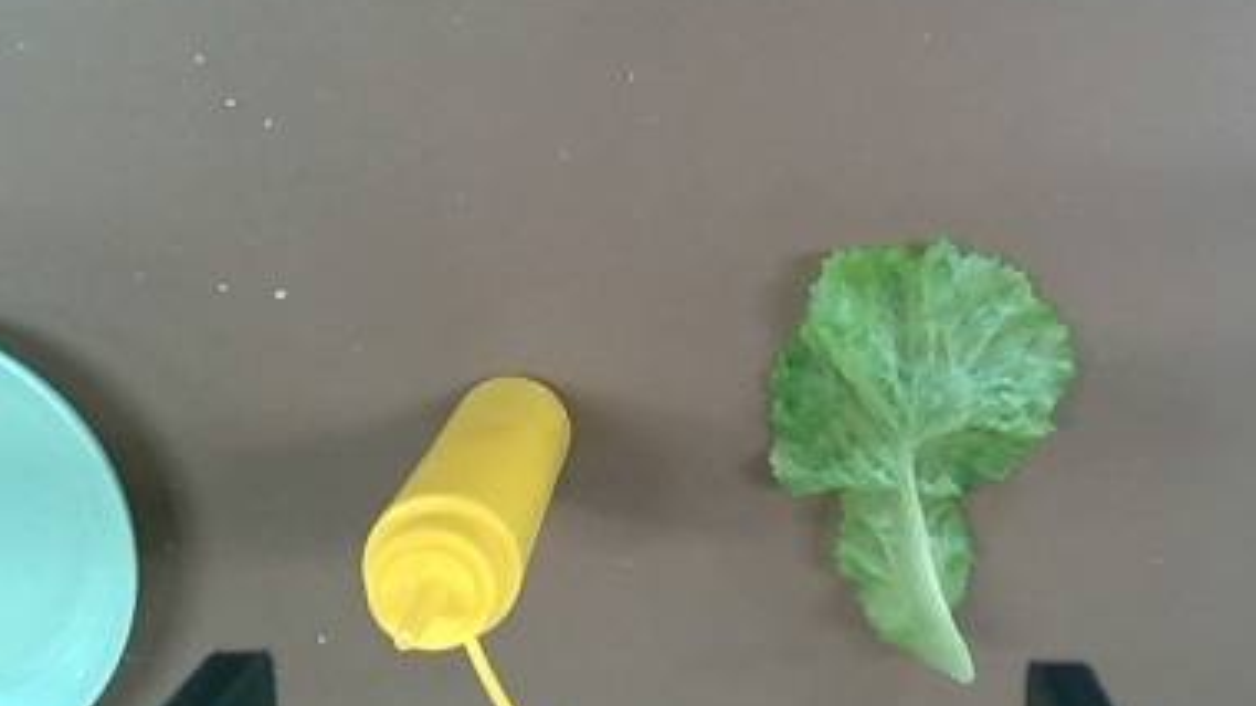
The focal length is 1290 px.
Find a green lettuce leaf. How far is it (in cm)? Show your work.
Position in the image: (926, 366)
Opposite edges: (853, 581), (963, 251)
Apparent span = √((963 − 853)² + (581 − 251)²) = 348 px
True span ≈ 13.9 cm
Depth = focal length × true span ÷ apparent span = 1290 × 13.9 ÷ 348 = 51.5 cm
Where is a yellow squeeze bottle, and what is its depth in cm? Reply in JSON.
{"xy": [449, 551], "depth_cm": 36.8}
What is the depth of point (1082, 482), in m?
0.527
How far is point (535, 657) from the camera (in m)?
0.537
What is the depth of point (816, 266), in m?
0.510
